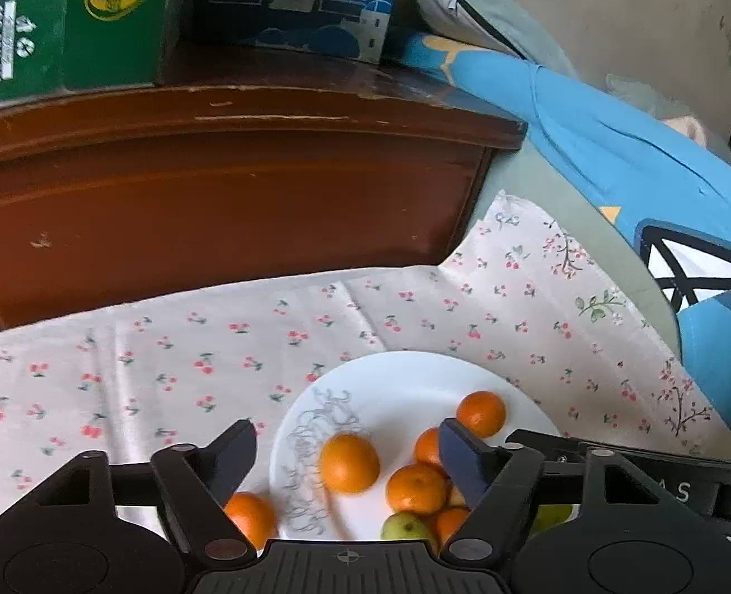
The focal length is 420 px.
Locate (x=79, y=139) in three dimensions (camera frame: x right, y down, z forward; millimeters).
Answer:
(-159, -93, 183)

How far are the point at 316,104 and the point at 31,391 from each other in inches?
10.38

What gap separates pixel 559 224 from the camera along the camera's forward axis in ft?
1.075

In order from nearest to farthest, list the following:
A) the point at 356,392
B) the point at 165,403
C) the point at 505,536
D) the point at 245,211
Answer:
the point at 505,536 → the point at 165,403 → the point at 356,392 → the point at 245,211

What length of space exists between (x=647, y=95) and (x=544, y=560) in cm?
113.0

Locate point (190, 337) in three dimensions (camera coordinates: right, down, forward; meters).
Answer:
(-0.123, 0.027, 0.273)

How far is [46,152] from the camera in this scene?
0.602 feet

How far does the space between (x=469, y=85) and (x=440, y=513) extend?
39.7 cm

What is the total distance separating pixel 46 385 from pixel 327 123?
0.254m

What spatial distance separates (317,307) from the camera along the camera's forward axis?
1.081 feet

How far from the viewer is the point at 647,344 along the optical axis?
0.859 ft

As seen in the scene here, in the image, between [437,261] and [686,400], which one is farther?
[437,261]

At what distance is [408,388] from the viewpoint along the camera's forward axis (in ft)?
0.918

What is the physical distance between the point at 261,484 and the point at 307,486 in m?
0.027

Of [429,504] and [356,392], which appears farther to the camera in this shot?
[356,392]

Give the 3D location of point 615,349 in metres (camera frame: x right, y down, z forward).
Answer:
(0.198, 0.038, 0.287)

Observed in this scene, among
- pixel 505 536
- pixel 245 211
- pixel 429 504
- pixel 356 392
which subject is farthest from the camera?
pixel 245 211

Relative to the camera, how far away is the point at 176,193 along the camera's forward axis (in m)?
0.251

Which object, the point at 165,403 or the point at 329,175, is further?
the point at 329,175

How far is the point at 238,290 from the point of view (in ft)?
1.041

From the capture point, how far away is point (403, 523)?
7.14 inches

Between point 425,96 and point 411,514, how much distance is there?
295mm

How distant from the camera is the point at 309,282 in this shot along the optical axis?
0.345 m
